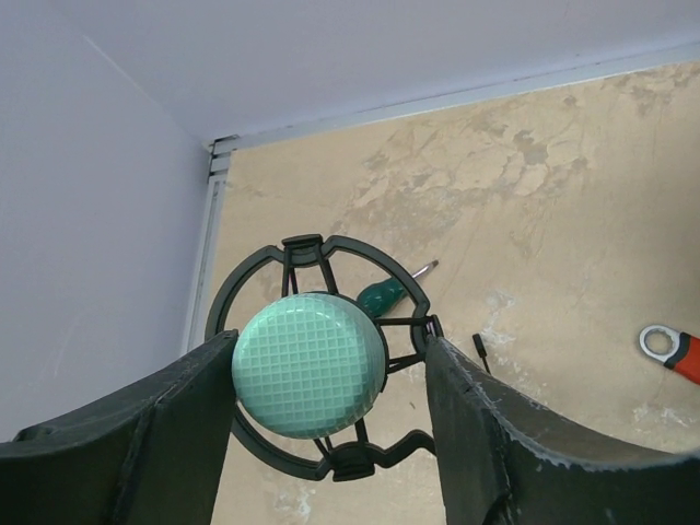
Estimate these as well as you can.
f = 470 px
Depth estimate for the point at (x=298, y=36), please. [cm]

I'd say 52.2 cm.

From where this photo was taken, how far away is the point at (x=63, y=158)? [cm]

Roughly 50.1 cm from the viewpoint.

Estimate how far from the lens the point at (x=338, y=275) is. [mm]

Approximately 540 mm.

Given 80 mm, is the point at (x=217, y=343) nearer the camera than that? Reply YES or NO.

NO

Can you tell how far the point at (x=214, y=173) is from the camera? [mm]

698 mm, roughly.

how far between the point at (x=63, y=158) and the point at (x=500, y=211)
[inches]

Estimated: 18.4 in.

